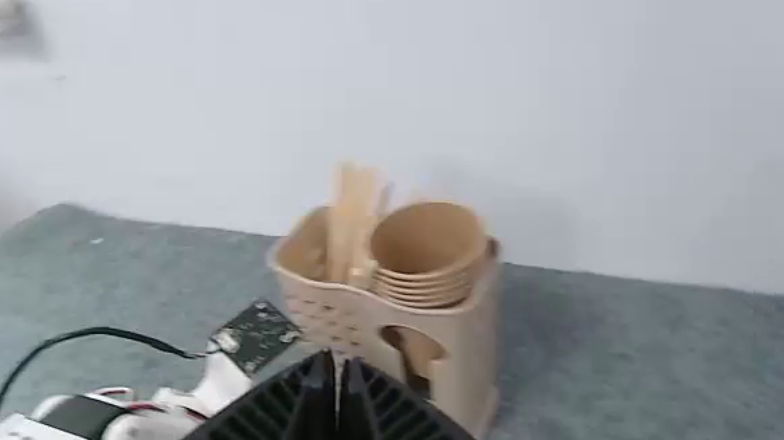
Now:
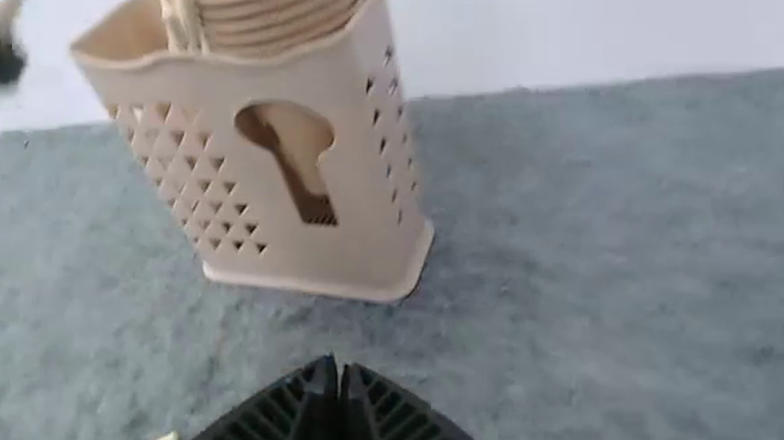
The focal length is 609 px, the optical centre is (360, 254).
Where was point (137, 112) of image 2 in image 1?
[307, 304]
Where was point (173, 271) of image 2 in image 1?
hidden
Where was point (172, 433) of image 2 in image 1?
out of view
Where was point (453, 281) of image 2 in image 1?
out of view
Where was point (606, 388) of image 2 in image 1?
out of view
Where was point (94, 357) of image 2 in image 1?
out of view
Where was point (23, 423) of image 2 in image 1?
out of view
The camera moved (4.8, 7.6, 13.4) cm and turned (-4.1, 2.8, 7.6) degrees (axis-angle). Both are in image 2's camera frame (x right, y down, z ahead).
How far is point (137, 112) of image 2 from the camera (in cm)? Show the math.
Same point in image 1: (307, 304)
Lens distortion: small
Corrected for the turn = (307, 304) rotated by (4.1, -2.8, -7.6) degrees = (281, 269)
Disparity in y = 269 - 112 = 157 px
Pixels from centre = 269 - 254 = 15 px
Depth = (focal length × move down - pixels from centre × move ahead) / disparity = (609 × 7.6 - 15 × 13.4) / 157 = (4628.4 - 201) / 157 = 4427.4 / 157 = 28.2 cm
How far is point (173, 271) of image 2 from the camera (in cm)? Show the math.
Same point in image 1: hidden, so can't triangulate
Depth ≈ 37.1 cm
